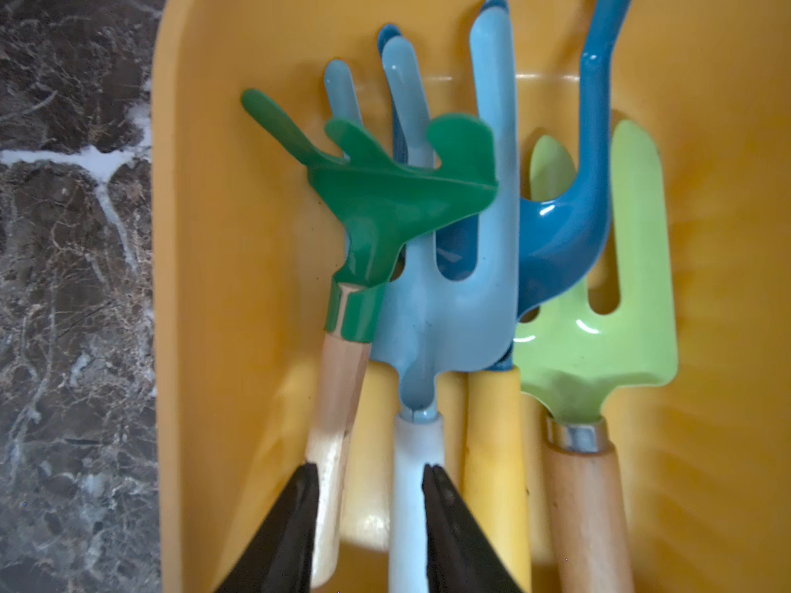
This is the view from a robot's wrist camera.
If a vertical crop line were drawn between the lime fork seen at column 614, row 338 and the pale blue fork seen at column 450, row 308, which side, right or left, should you keep to retain the lime fork seen at column 614, row 338?
=> right
Splitting the image with a vertical line between the green hand rake seen at column 387, row 194 and the dark blue fork seen at column 557, row 247, is the dark blue fork seen at column 557, row 247 in the right or left part?
=> right
Which edge should a side-to-side scan start from, right or left, if the green hand rake seen at column 387, row 194 is meant to come ahead of the dark blue fork seen at column 557, row 247?
=> left
Should I tell a person facing the camera to turn to their left from the pale blue fork seen at column 450, row 308 to find the lime fork seen at column 614, row 338?
=> yes
